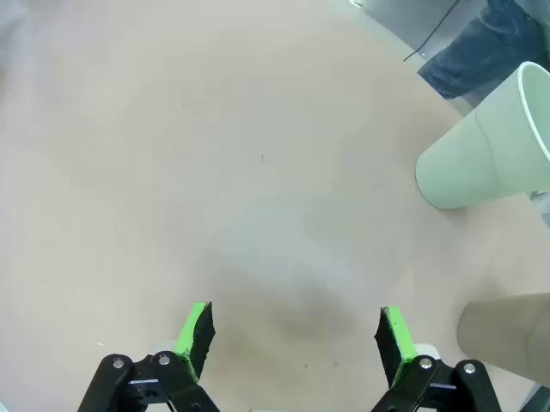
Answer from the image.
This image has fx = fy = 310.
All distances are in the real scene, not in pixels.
**distance from the spot at <426, 141> to the spot at <286, 202>? No need to be exact.**
0.17 m

**How much further away from here is the spot at <426, 141> than the spot at <138, 383>? No need to be exact.**
0.21 m

**Say the depth of the spot at <286, 202>. No need to be exact.**
0.27 m

**what is distance of the spot at <254, 136> to the camera
No need to be exact.**
0.27 m

**If I'm looking through this camera, how far away is the spot at <311, 288>? No need to be exact.**
0.26 m

**distance the spot at <514, 245> and the spot at <304, 197>
No need to be exact.**
0.27 m

**Give me the direct distance from the spot at <254, 136> to the spot at <138, 383>. No need to be exact.**
0.23 m

**Find out if the spot at <304, 197> is farther than 0.4 m from the camera**
no

